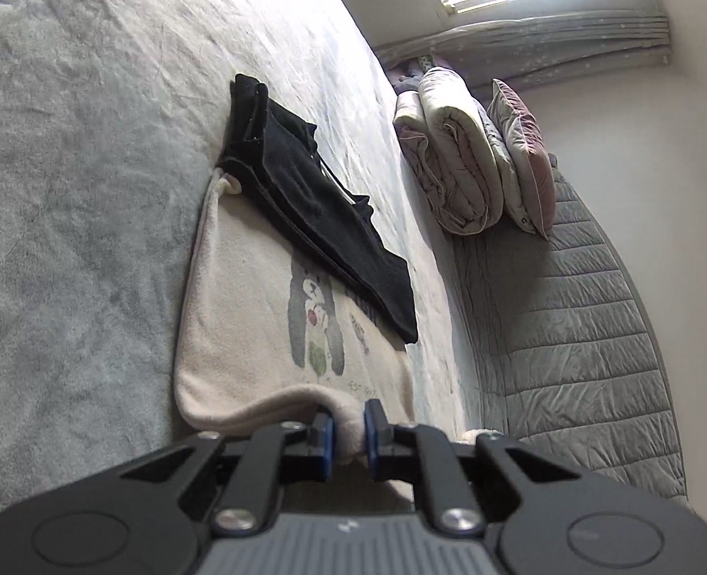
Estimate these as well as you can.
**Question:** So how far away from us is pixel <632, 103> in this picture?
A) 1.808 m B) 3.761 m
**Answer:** A

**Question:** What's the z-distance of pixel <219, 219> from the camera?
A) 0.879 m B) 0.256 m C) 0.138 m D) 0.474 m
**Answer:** B

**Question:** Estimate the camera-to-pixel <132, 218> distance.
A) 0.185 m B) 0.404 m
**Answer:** A

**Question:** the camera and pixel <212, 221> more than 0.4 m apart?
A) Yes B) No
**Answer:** B

